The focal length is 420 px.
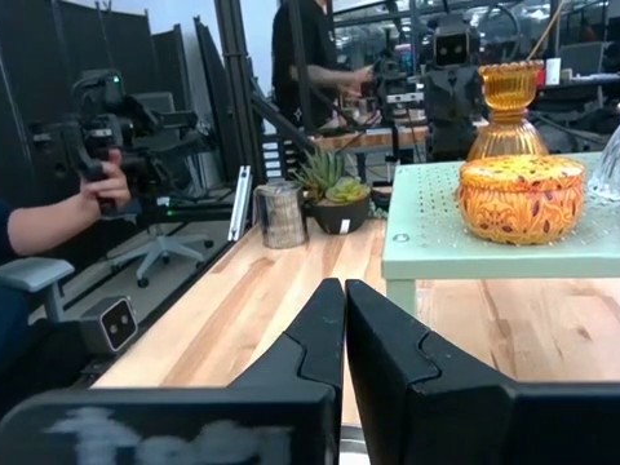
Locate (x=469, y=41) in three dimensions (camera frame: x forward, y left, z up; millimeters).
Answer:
(537, -207, 248)

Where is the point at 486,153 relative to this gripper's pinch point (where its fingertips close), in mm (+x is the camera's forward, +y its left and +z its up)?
(179, -110, 75)

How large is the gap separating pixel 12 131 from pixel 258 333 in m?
2.244

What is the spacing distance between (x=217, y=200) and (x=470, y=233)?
69.5 centimetres

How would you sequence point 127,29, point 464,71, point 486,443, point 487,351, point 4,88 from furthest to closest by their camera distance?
point 127,29 > point 4,88 > point 464,71 > point 487,351 > point 486,443

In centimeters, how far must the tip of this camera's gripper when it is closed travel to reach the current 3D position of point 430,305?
36.5

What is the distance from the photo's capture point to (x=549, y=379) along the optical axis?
0.327m

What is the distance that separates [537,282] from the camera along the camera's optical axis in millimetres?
463

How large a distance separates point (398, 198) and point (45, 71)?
8.561 feet

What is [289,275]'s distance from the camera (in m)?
0.560

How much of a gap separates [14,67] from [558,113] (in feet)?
11.270

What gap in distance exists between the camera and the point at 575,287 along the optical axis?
1.448ft

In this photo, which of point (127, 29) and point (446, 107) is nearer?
point (446, 107)

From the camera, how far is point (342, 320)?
0.081m

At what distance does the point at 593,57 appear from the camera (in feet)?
9.946

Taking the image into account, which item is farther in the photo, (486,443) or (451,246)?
(451,246)

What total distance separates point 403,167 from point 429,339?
1.187 ft

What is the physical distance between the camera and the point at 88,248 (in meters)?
2.623

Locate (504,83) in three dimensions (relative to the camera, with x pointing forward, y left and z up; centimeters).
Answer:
(27.2, -12.8, 9.9)

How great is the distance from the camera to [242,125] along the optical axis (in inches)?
29.59

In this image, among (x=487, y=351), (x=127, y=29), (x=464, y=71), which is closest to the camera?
(x=487, y=351)

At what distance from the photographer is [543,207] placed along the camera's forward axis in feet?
0.651

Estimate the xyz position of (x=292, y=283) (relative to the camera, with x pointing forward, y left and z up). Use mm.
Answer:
(539, 22, -66)

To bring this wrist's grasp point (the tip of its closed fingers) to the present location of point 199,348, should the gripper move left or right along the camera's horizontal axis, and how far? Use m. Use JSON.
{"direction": "left", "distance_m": 0.125}

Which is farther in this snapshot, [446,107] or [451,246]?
[446,107]

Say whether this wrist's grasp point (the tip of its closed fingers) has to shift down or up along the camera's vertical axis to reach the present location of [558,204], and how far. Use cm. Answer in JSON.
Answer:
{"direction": "up", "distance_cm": 3.3}

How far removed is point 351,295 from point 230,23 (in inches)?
27.85
